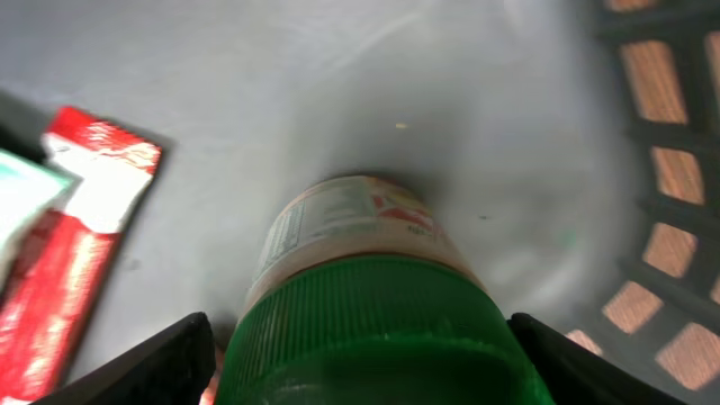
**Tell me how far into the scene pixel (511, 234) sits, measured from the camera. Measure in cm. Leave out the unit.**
14.8

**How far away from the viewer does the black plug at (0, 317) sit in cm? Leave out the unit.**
can't see any black plug

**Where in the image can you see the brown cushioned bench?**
can't see any brown cushioned bench

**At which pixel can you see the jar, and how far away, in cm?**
(336, 225), 9.2 cm

